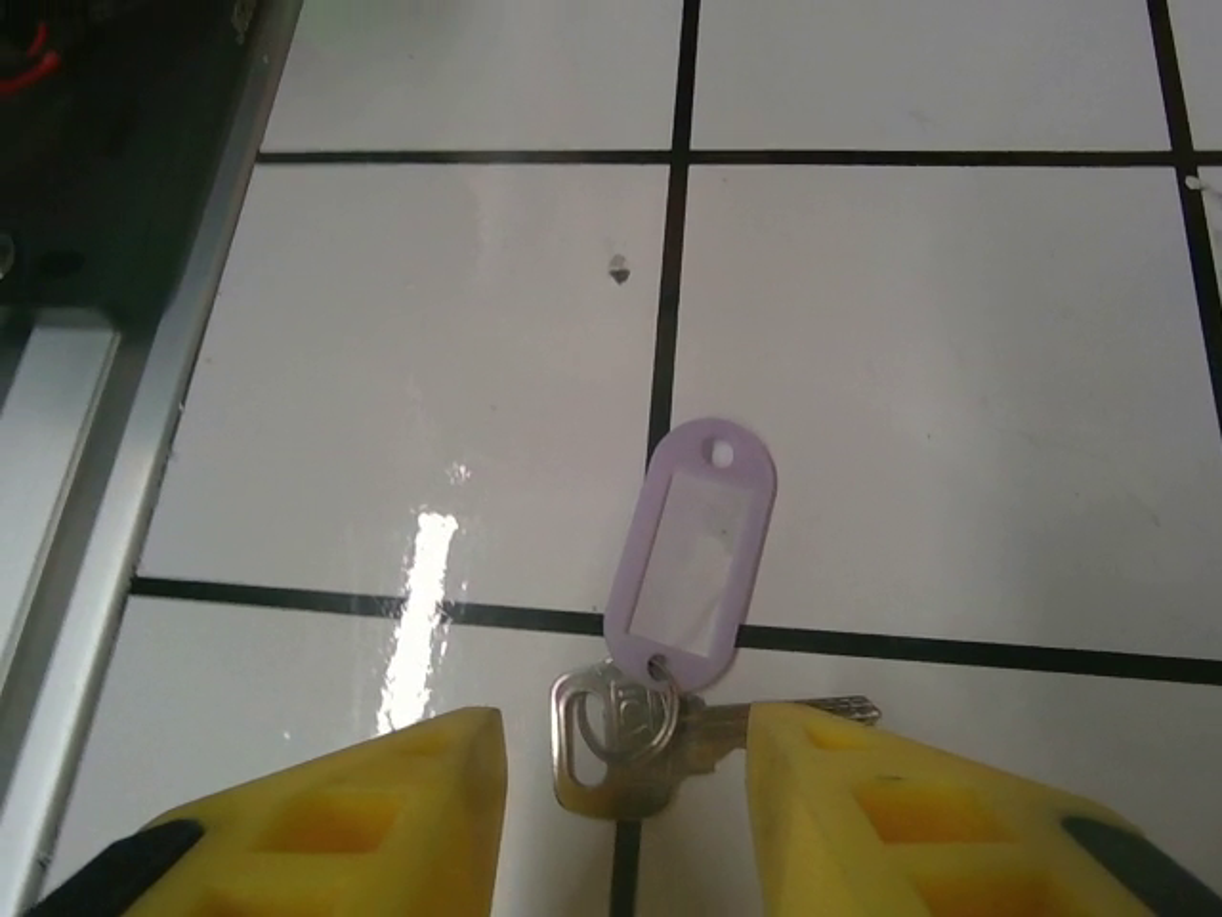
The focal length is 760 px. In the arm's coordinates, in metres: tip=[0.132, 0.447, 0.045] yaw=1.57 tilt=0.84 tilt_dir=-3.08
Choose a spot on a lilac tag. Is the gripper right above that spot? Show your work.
Lilac tag: at (692, 556)
Going straight down, the gripper lands at: (641, 749)
Gap right in the image ≈ 0.009 m
Gap up in the image ≈ 0.032 m
Image right, in the arm's axes = (cos(yaw), sin(yaw)) = (cos(1.57), sin(1.57)) = (0.001, 1.000)
Image up, in the arm's axes = (-sin(yaw), cos(yaw)) = (-1.000, 0.001)
Move = gap right × image right + gap up × image up = 0.009 × (0.001, 1.000) + 0.032 × (-1.000, 0.001) = (-0.032, 0.009) m
Target = tip + move = (0.132, 0.447) + (-0.032, 0.009) = (0.100, 0.456) m
Distance to move = √((-0.032)² + 0.009²) = 0.033 m
Lined up (within 0.02 m)? 0.033 ≥ 0.02, so no
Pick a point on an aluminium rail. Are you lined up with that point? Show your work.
Aluminium rail: at (77, 497)
Going straight down, the gripper lands at: (641, 749)
Gap right in the image ≈ -0.113 m
Gap up in the image ≈ 0.049 m
Image right, in the arm's axes = (cos(yaw), sin(yaw)) = (cos(1.57), sin(1.57)) = (0.001, 1.000)
Image up, in the arm's axes = (-sin(yaw), cos(yaw)) = (-1.000, 0.001)
Move = gap right × image right + gap up × image up = -0.113 × (0.001, 1.000) + 0.049 × (-1.000, 0.001) = (-0.049, -0.113) m
Target = tip + move = (0.132, 0.447) + (-0.049, -0.113) = (0.083, 0.334) m
Distance to move = √((-0.049)² + (-0.113)²) = 0.123 m
Lined up (within 0.02 m)? 0.123 ≥ 0.02, so no
